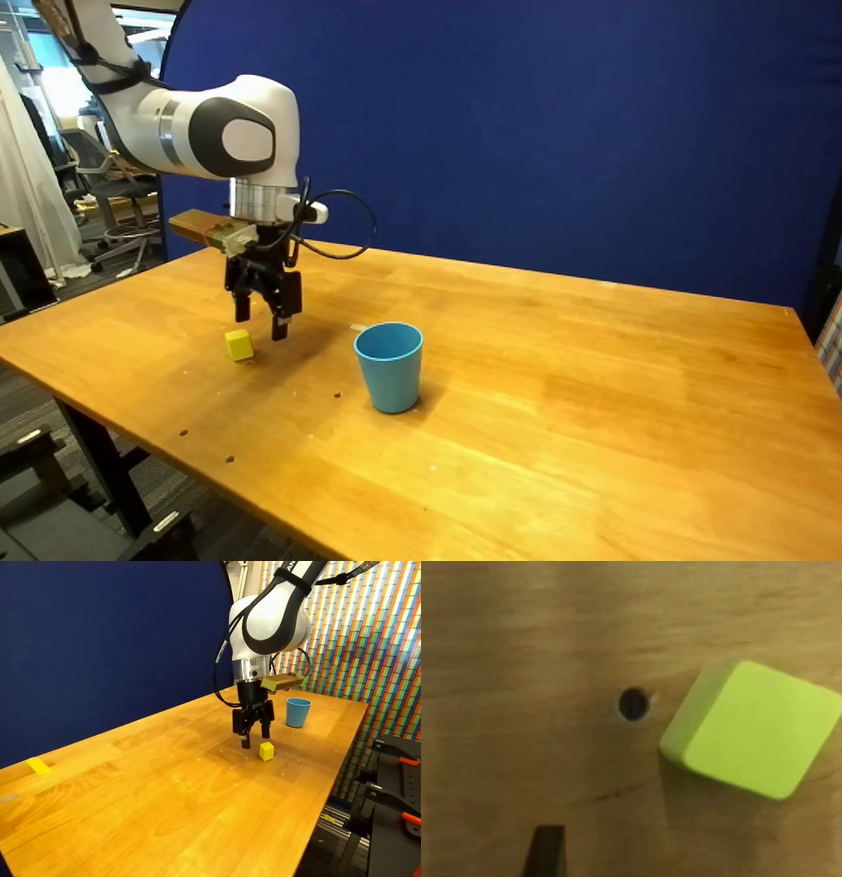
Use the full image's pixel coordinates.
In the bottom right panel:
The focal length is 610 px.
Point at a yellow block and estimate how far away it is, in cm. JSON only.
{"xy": [764, 729], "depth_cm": 14.4}
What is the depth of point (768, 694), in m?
0.143
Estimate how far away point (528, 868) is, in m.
0.134
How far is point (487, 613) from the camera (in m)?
0.164
